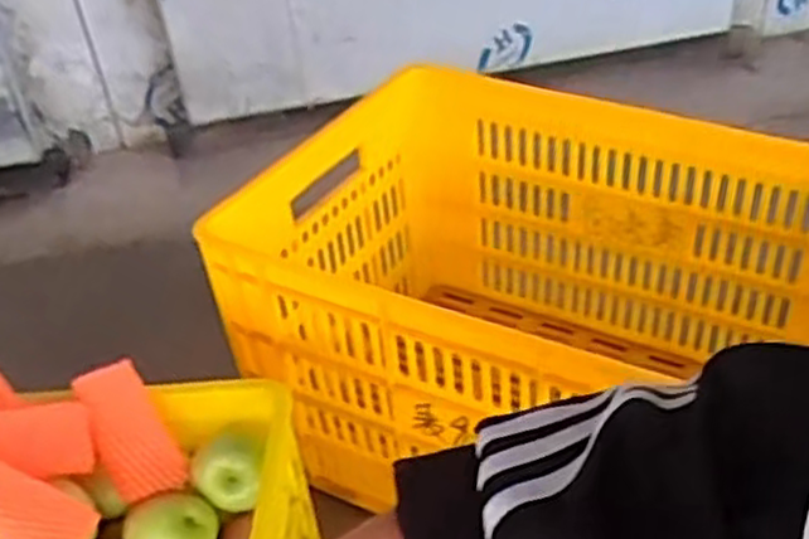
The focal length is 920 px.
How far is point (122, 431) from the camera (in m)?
0.766
